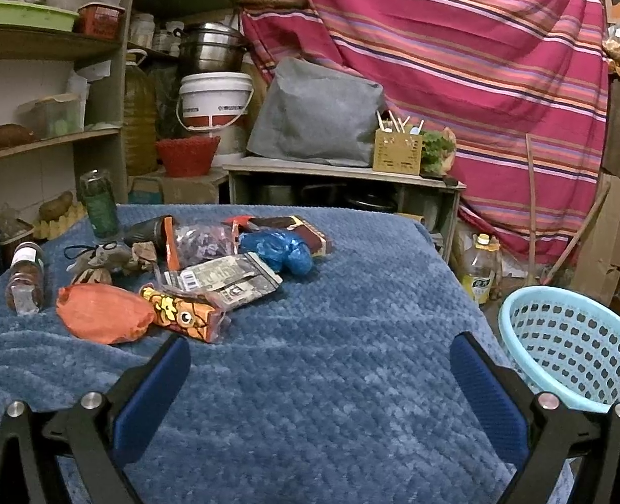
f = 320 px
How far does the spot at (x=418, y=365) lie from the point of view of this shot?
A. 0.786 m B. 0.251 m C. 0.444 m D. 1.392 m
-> B
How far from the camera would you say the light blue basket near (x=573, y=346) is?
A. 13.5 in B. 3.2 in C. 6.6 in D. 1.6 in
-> A
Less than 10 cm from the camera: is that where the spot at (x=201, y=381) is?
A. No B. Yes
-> A
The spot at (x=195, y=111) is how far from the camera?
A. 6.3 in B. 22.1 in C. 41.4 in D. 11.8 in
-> C
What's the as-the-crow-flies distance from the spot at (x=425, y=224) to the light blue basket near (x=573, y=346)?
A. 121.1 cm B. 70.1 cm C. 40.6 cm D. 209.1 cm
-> B
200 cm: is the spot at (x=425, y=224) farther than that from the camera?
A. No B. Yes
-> A
